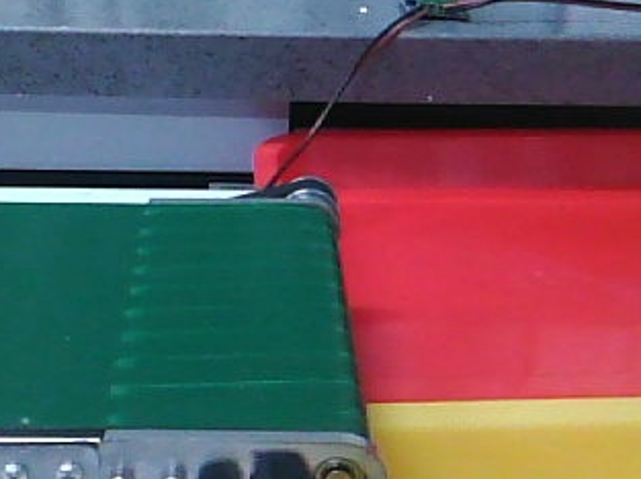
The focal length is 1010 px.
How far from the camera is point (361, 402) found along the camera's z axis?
1.005 ft

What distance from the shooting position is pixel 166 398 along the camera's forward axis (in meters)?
0.300

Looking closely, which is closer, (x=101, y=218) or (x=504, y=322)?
(x=101, y=218)

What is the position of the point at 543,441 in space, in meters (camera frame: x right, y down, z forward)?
(0.078, 0.071, 0.361)

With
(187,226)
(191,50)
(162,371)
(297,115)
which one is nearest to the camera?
(162,371)

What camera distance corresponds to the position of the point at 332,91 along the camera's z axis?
0.561m

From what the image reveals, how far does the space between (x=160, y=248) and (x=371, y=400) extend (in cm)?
9.8

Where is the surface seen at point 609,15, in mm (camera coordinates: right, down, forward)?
(164, -128, 596)

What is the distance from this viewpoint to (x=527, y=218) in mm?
575

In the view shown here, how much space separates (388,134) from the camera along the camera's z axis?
1.923 feet

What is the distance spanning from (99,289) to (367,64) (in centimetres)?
25.3

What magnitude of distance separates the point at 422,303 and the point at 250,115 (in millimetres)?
165

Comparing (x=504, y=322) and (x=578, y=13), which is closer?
(x=504, y=322)

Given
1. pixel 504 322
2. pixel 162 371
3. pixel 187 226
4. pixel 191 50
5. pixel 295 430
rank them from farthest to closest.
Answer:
pixel 191 50
pixel 504 322
pixel 187 226
pixel 162 371
pixel 295 430

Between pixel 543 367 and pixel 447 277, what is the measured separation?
8.1 cm

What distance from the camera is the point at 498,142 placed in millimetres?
590

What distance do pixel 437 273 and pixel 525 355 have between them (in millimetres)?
76

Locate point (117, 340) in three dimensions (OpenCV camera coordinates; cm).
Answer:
(-6.6, 3.3, 32.5)

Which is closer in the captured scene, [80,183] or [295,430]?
[295,430]

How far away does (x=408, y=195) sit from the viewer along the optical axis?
1.931ft

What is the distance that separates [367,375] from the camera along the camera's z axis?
17.07 inches

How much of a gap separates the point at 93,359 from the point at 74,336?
0.051 ft

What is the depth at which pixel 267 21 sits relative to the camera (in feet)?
1.864
